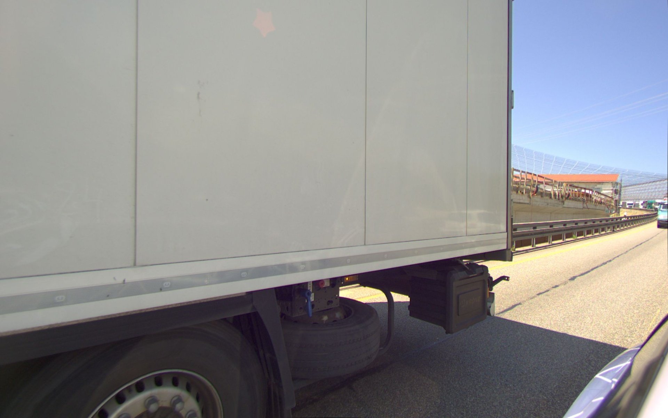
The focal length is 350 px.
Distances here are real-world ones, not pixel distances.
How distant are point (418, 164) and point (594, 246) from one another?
1506 centimetres

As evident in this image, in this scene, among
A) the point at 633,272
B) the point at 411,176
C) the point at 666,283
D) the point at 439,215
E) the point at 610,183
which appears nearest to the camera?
the point at 411,176

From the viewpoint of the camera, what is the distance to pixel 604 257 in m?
10.5

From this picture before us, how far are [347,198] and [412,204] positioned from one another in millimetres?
720

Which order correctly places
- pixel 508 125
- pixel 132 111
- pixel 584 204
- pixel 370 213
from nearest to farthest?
pixel 132 111
pixel 370 213
pixel 508 125
pixel 584 204

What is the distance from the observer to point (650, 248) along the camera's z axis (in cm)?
1281

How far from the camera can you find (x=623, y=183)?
252 feet

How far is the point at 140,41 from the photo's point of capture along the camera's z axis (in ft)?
3.84

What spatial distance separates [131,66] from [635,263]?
12473mm

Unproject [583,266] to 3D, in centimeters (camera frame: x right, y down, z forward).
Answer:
(660, 153, 898)

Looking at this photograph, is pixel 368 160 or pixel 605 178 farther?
pixel 605 178

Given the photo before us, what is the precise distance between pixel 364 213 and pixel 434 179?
75 cm

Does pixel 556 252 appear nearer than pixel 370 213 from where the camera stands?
No

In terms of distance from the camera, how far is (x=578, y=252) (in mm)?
11720

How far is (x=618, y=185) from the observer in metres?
71.8

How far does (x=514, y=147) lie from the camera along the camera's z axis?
3.36 metres

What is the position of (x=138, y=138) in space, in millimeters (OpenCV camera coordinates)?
(-672, -226, 1214)

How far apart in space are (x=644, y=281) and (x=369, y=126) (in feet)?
27.4

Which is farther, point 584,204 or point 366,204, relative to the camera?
point 584,204

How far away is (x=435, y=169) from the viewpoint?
8.33 feet

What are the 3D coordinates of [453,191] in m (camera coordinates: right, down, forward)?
(0.98, -0.10, 2.71)

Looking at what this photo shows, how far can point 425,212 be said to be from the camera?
2472mm

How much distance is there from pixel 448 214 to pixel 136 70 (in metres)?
2.22
